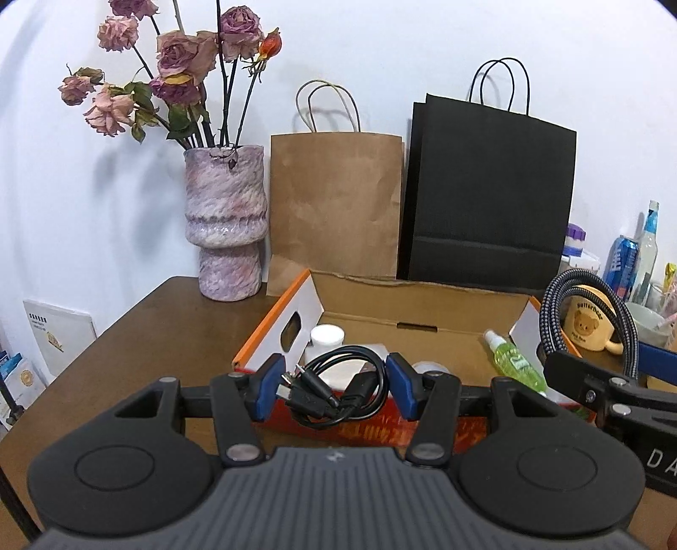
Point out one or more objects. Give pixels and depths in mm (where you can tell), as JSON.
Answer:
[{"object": "table", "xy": [178, 322], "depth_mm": 420}, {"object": "box", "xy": [423, 313], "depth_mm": 434}, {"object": "black cable", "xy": [339, 394]}]

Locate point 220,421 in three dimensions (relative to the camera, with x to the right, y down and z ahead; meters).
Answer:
(-0.030, 0.035, 0.071)

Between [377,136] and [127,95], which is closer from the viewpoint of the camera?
[127,95]

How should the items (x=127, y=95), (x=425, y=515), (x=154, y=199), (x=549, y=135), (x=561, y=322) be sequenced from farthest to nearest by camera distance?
(x=154, y=199)
(x=561, y=322)
(x=549, y=135)
(x=127, y=95)
(x=425, y=515)

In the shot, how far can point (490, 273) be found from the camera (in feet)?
1.426

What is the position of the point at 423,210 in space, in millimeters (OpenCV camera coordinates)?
(118, -98, 412)

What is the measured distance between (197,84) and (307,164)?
21.1cm

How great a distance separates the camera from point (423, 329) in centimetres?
44.0

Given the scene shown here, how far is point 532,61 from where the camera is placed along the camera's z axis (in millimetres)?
388

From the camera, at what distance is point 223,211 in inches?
16.41

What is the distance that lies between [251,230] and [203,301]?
0.480ft

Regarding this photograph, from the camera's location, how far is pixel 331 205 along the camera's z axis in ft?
1.526

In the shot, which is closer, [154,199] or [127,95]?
[127,95]

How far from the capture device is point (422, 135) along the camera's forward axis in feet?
1.288

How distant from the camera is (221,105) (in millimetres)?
472

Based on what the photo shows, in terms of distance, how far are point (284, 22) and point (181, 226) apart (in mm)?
436

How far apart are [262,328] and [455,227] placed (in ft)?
0.964

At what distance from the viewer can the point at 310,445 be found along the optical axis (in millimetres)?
248
